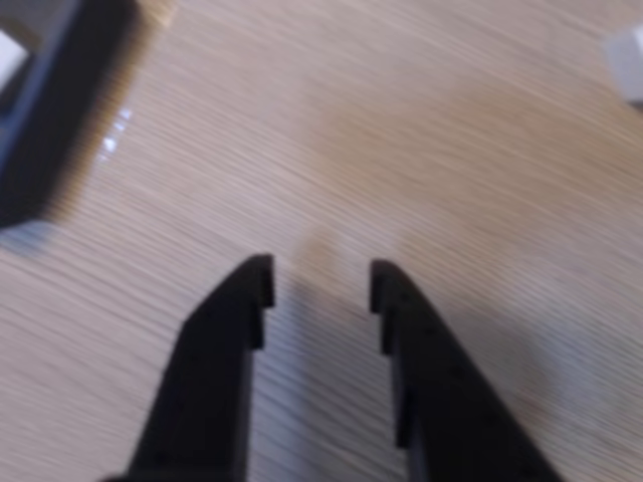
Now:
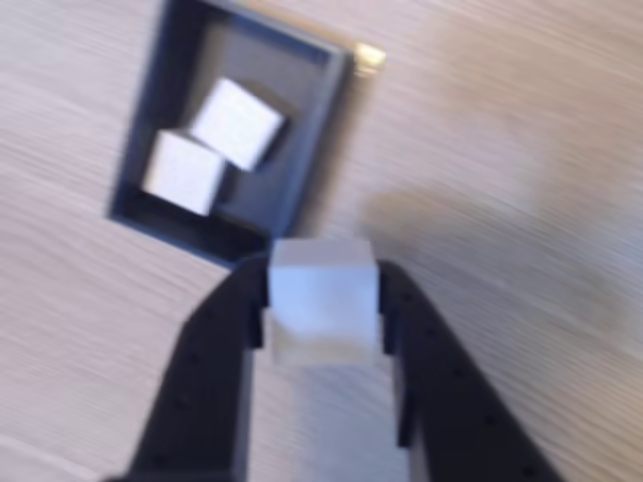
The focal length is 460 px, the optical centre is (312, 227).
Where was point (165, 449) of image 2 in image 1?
on the gripper
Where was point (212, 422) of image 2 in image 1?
on the gripper
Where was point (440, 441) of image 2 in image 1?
on the gripper
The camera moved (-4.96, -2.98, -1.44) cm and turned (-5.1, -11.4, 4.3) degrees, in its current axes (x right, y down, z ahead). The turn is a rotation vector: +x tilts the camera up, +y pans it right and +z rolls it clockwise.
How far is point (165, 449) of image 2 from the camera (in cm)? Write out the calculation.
Same point in image 1: it moves with the camera, so can't triangulate
Estimated depth ≈ 6.3 cm
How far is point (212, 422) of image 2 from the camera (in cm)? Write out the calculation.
Same point in image 1: it moves with the camera, so can't triangulate
Estimated depth ≈ 7.0 cm
